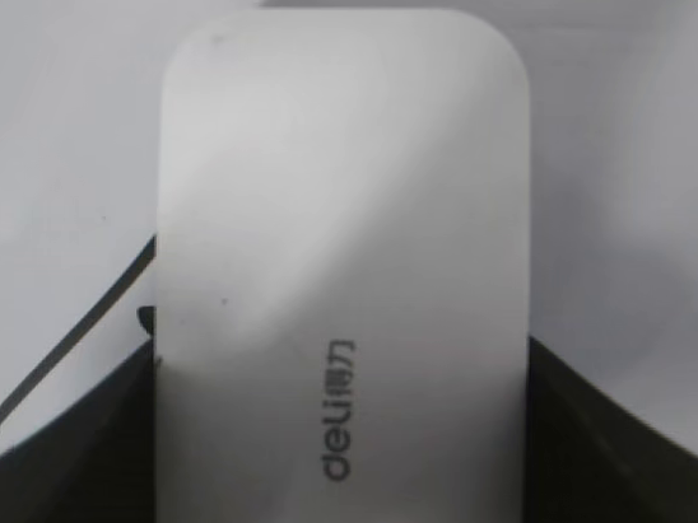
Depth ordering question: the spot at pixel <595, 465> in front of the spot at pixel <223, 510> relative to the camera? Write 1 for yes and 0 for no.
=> 1
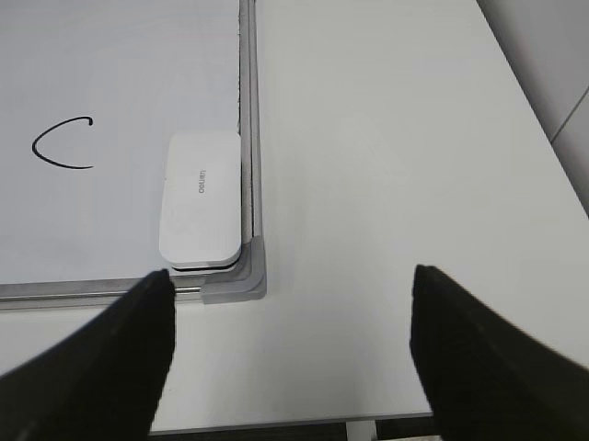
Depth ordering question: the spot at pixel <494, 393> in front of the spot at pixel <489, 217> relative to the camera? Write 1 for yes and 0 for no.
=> 1
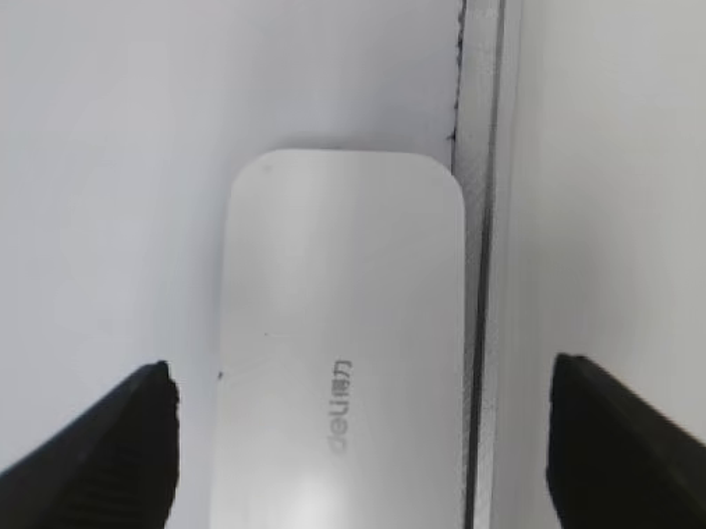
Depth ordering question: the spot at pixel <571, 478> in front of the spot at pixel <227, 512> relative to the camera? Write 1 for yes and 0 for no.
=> 1
